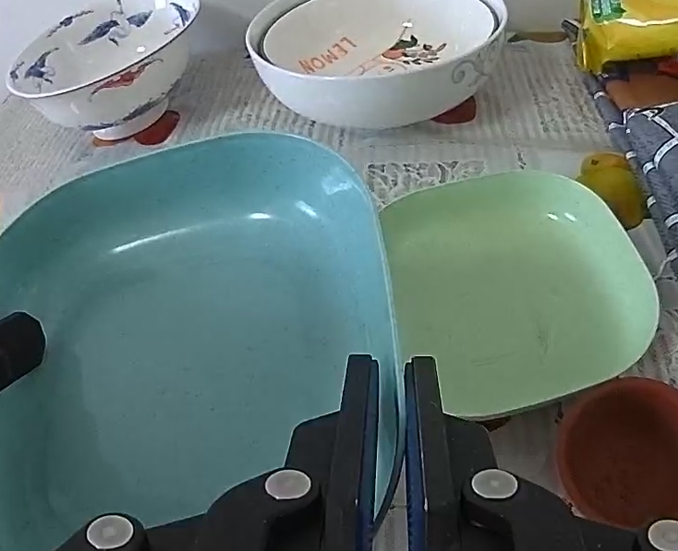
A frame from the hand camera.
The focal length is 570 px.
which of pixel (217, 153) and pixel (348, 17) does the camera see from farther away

pixel (348, 17)

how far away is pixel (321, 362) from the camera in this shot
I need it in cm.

14.7

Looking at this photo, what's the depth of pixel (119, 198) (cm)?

18.3

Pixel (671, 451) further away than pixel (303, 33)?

nope

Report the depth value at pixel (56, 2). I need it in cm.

49.7

